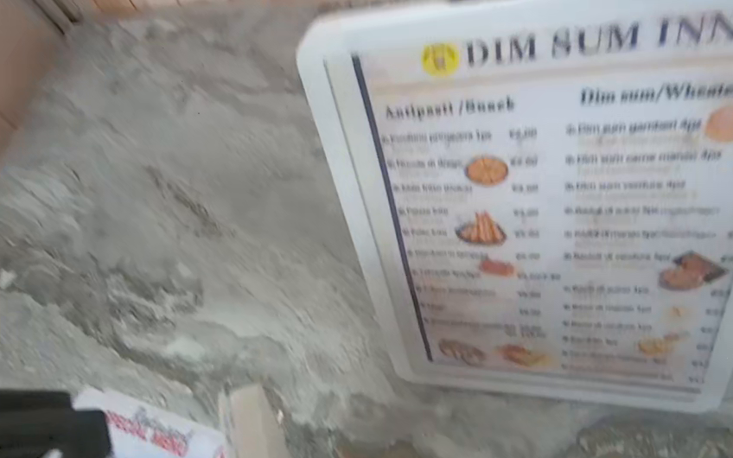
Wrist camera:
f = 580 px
Give me the depth of point [435, 440]. Tell me briefly. Its depth is about 34 centimeters.
Is the distance from the camera to point [380, 77] smaller than the distance from the camera to point [264, 194]? Yes or no? yes
From the camera, how far is point [285, 148]? Tell me briefly. Around 49 centimeters.
how far is it point [435, 440] to point [285, 148]
Tell me briefly. I get 26 centimeters.
In terms of depth, which comes first from the camera: point [151, 302] or point [449, 350]? Tell me briefly. The closer one is point [449, 350].
Say the depth of point [636, 102]. Tell me briefly. Point [636, 102] sits about 20 centimeters away.
